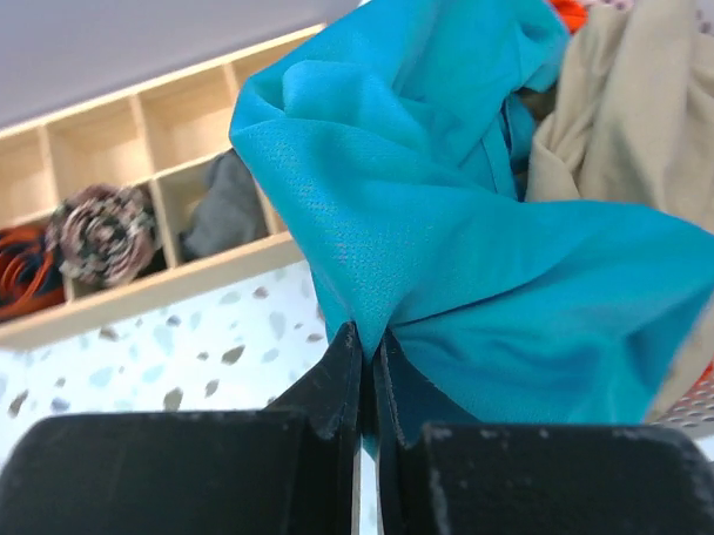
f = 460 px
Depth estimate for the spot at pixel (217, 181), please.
13.2 inches

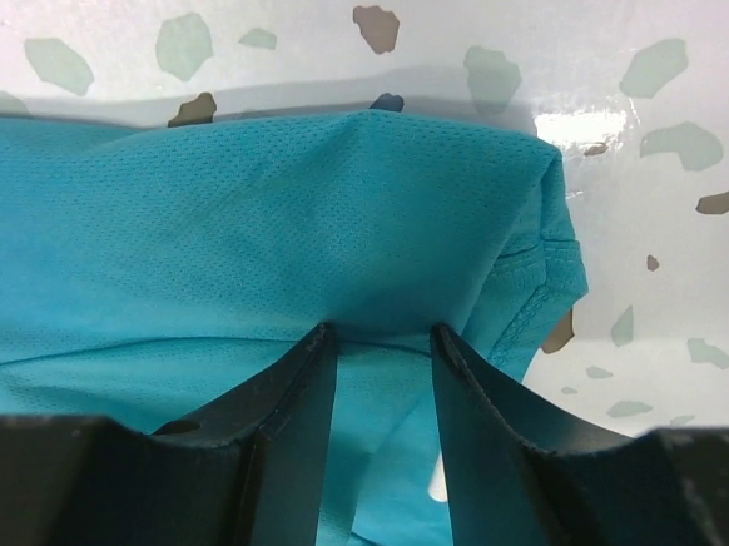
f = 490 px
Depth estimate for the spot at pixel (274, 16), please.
4.3 inches

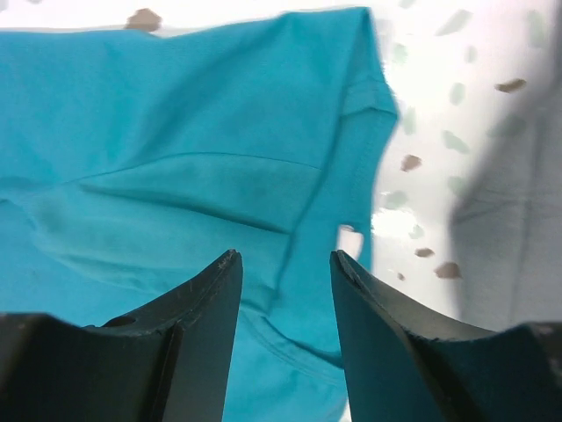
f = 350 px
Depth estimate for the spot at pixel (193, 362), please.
3.0 inches

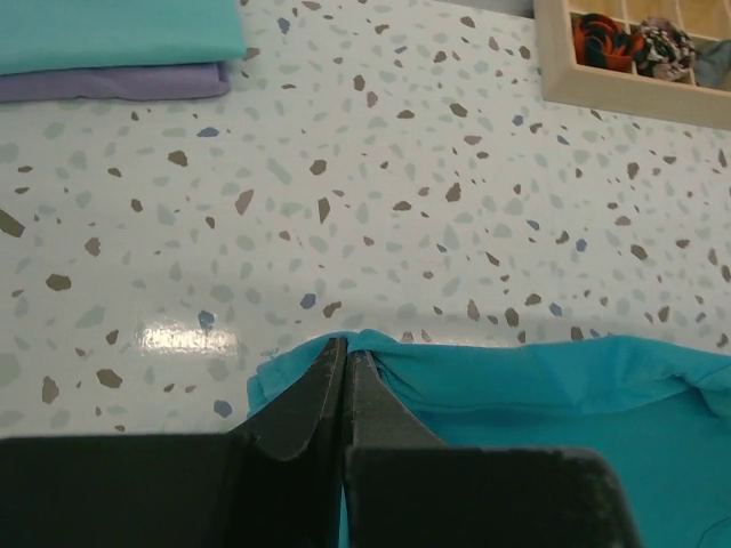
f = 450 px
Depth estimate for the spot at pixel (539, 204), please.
18.7 inches

